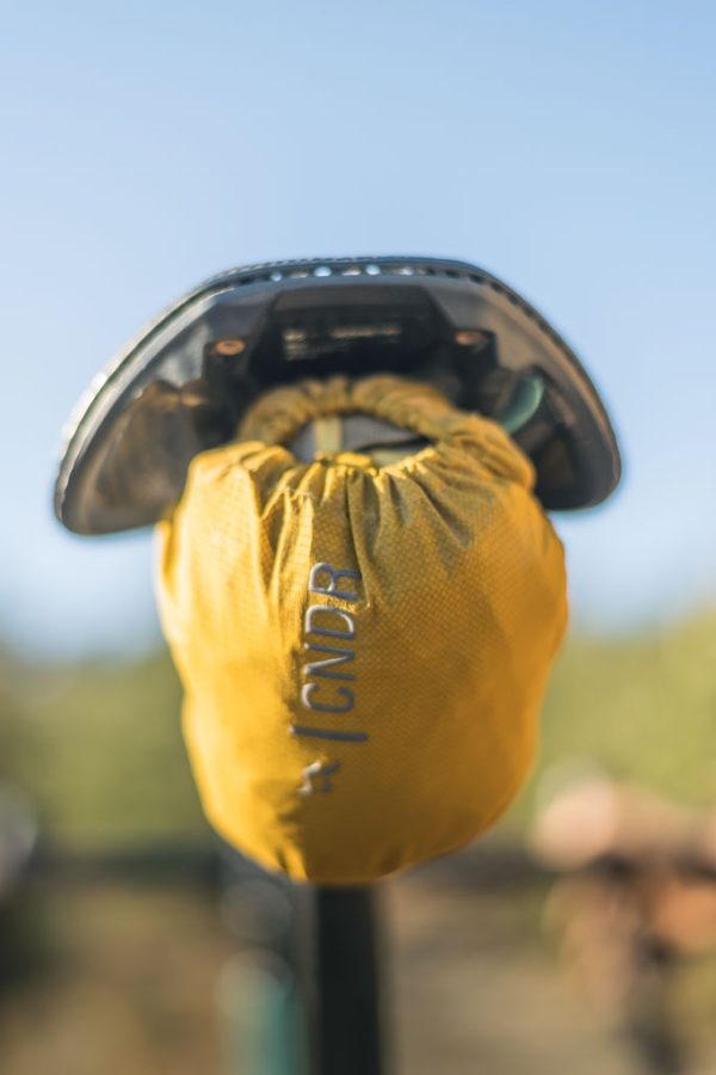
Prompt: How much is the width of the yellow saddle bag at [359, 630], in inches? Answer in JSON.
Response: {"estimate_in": 4}

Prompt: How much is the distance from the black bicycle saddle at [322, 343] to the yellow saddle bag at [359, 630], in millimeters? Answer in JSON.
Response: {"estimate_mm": 92}

